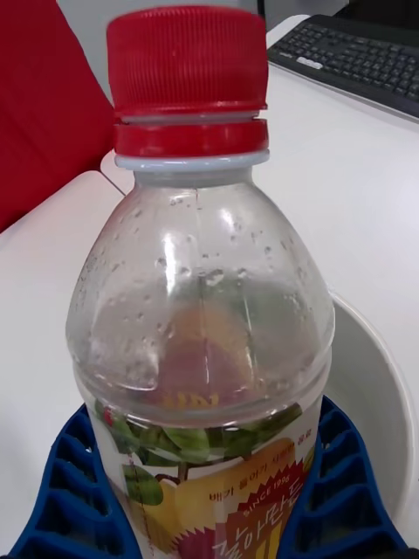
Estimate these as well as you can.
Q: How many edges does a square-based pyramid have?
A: A square-based pyramid has eight edges.
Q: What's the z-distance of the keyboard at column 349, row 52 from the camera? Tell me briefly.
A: 66.6 cm.
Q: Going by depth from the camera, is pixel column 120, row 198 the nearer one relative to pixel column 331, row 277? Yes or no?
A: No
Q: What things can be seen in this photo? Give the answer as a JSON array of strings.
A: ["plastic bottle", "blue gripper fingers", "keyboard", "white table", "white round container", "red surface"]
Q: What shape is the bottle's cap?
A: A short cylinder with ridged sides
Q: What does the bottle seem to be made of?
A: Clear plastic
